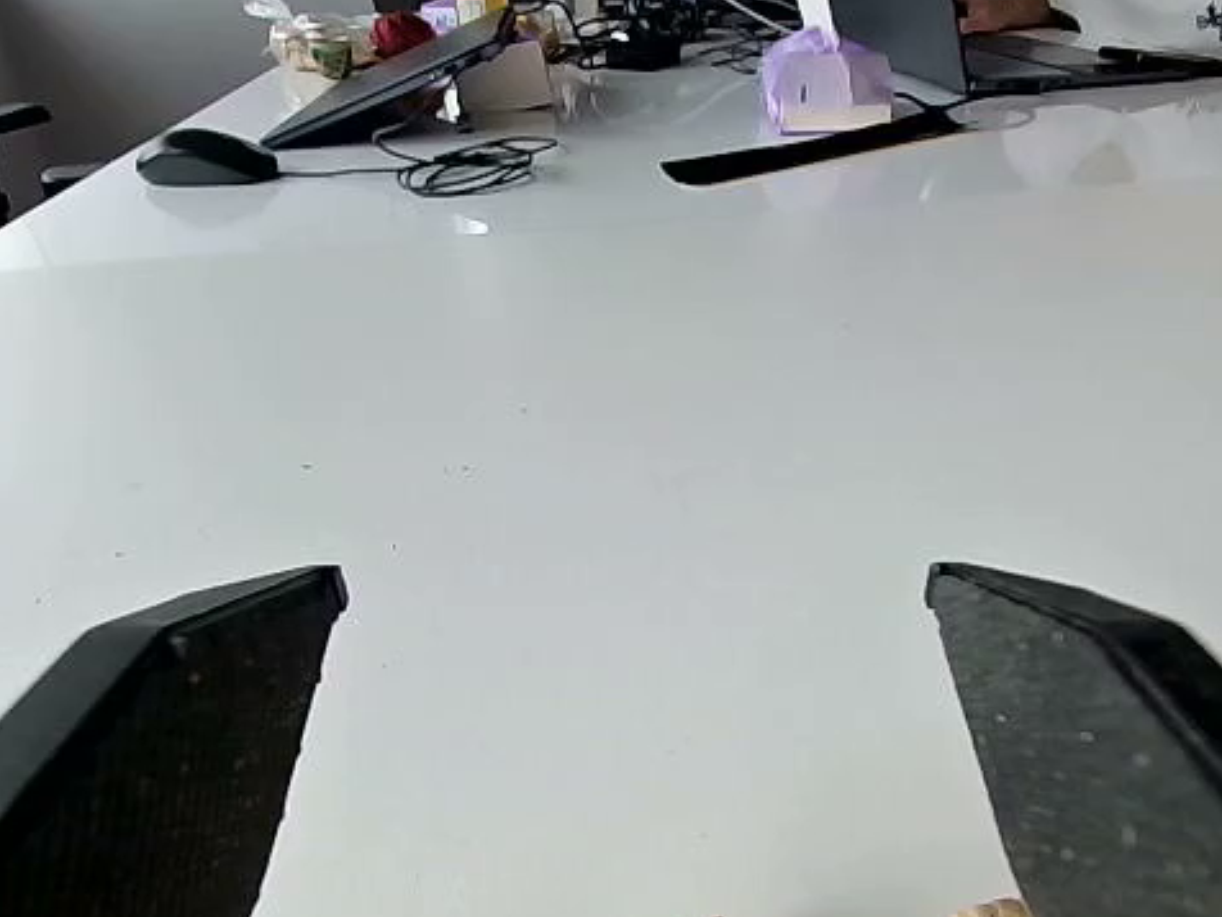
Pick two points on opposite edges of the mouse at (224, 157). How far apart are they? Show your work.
True span ≈ 10.4 cm
Edge pixels: (137, 157), (275, 157)
Span in the image = 275 − 137 = 138 px
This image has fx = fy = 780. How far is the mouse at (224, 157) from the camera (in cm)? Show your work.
Depth = focal length × true span ÷ span in the image = 780 × 10.4 ÷ 138 = 58.8 cm
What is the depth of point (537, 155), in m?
0.63
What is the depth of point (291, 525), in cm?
24.9
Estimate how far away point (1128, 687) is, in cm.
6.2
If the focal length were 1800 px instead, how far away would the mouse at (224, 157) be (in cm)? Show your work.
Depth = focal length × true span ÷ span in the image = 1800 × 10.4 ÷ 138 = 135.7 cm
